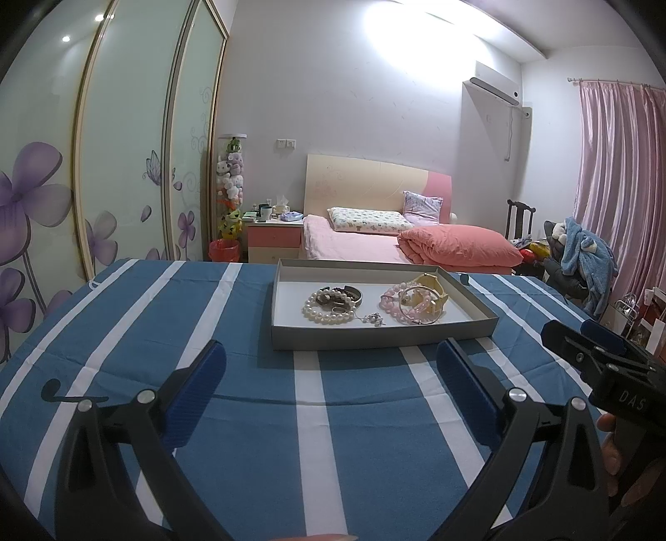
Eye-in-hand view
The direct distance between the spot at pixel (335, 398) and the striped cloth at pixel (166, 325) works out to 0.24 metres.
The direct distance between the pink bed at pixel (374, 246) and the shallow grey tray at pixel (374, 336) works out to 1.45 metres.
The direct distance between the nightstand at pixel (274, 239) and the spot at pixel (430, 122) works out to 1.93 metres.
